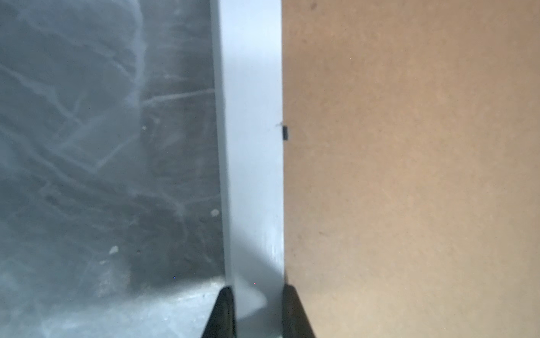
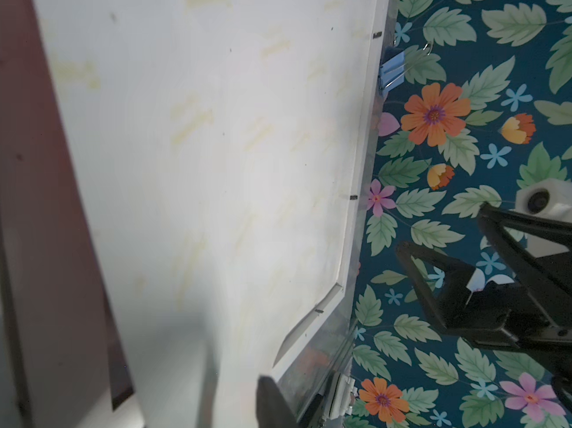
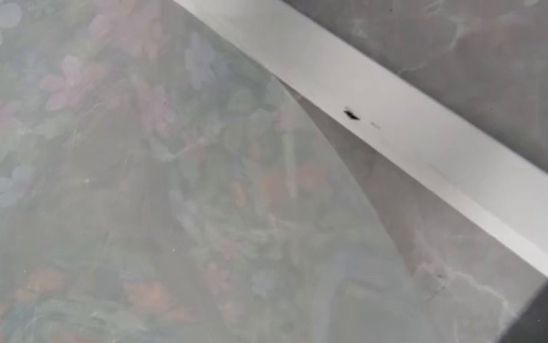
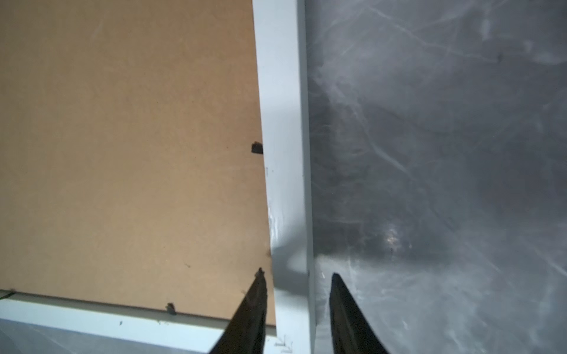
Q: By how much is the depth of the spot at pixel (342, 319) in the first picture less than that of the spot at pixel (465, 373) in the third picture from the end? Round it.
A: 45 cm.
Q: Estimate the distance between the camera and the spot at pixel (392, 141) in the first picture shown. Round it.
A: Approx. 10 cm.
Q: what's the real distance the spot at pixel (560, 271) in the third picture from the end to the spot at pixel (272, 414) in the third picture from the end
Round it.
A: Approx. 22 cm.
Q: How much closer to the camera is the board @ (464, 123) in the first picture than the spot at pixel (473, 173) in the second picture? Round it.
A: 42 cm.
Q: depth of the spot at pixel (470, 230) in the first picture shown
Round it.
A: Approx. 12 cm.
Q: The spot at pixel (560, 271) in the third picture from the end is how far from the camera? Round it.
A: Approx. 21 cm.
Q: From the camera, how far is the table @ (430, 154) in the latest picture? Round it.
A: Approx. 10 cm.
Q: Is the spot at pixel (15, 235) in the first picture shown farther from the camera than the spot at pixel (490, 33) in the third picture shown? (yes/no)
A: No.
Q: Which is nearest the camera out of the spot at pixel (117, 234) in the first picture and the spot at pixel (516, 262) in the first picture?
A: The spot at pixel (117, 234) in the first picture.
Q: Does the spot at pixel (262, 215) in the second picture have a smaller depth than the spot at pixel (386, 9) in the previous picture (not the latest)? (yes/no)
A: Yes.
